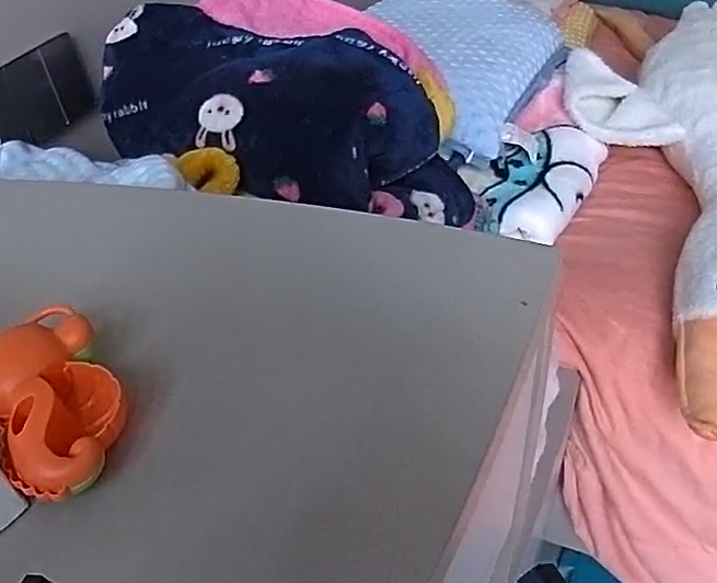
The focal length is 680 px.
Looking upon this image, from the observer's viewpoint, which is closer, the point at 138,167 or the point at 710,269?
the point at 138,167

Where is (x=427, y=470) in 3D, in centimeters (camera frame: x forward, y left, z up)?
(18.9, -2.0, -5.1)

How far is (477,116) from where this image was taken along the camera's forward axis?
71.5cm

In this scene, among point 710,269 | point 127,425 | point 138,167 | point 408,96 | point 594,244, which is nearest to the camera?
point 127,425

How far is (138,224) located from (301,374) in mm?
144

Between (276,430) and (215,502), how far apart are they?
3.1cm

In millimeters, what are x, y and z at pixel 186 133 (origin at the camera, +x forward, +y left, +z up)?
(524, 135, 131)

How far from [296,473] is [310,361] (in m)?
0.048

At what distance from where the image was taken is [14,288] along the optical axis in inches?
11.45

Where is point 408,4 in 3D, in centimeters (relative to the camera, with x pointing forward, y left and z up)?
(91.6, -8.0, 41.8)

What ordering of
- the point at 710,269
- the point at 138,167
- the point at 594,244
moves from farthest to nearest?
the point at 594,244
the point at 710,269
the point at 138,167

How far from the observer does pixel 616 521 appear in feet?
2.322

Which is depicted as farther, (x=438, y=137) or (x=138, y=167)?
(x=438, y=137)

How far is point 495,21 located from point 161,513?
88.1cm

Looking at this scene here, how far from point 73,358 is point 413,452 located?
0.388 feet

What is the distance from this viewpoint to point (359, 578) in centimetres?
16.4

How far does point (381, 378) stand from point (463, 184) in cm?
38.4

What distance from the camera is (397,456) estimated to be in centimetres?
19.3

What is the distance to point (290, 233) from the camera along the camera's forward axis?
0.292 meters

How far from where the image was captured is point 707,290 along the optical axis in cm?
57.1

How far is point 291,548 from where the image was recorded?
17.2cm

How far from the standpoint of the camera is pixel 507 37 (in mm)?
863

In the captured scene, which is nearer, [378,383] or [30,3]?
[378,383]
